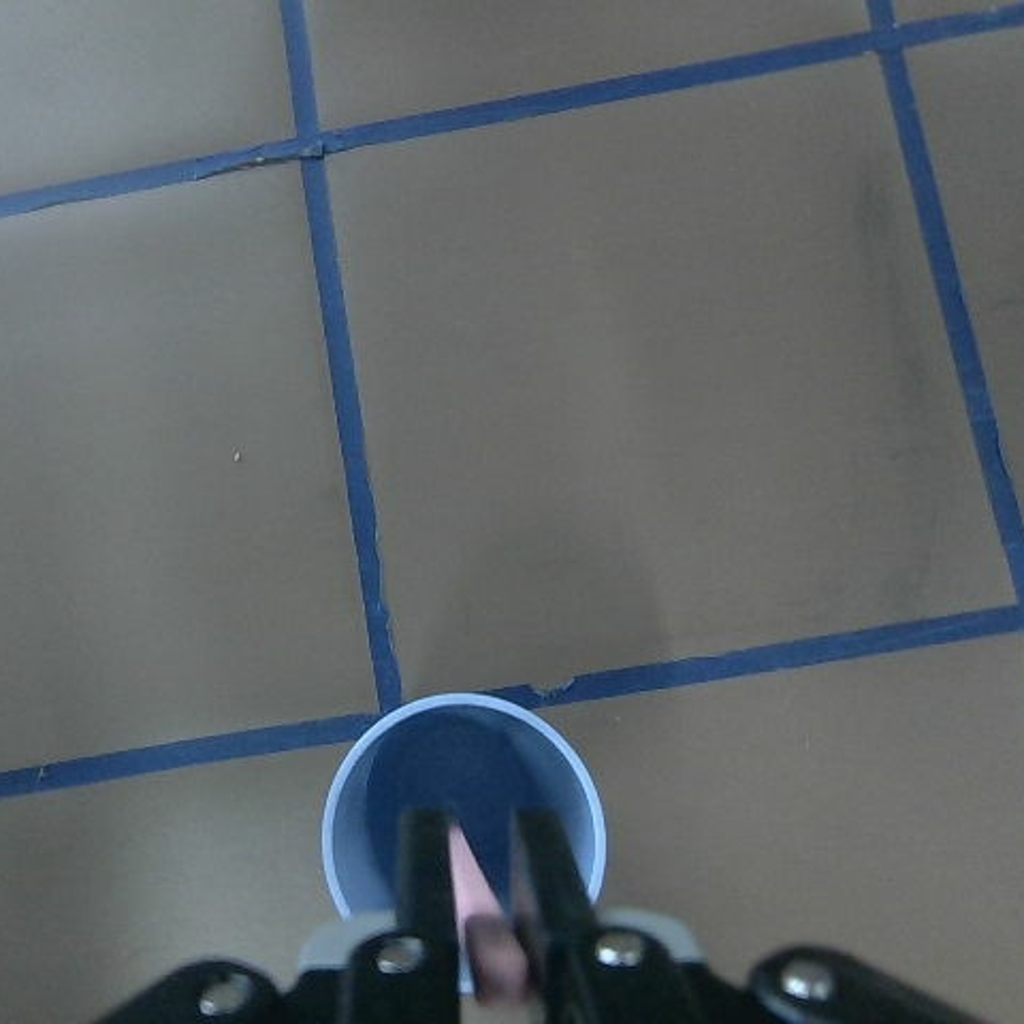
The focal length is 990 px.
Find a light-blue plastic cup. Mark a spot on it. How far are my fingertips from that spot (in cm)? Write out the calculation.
Where the fingertips would meet: pixel (478, 869), depth ~ 16.0 cm
Light-blue plastic cup: pixel (470, 756), depth ~ 35.8 cm
Forward = object depth - fingertip depth = 35.8 - 16.0 = 19.8 cm
Right of the fingertips ~ 1.2 cm
Down from the fingertips ~ 3.1 cm
Distance = sqrt(forward**2 + right**2 + down**2) = sqrt(19.8**2 + 1.2**2 + 3.1**2) = 20.1 cm
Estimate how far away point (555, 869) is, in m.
0.136
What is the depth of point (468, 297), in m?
0.403
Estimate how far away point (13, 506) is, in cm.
40.5
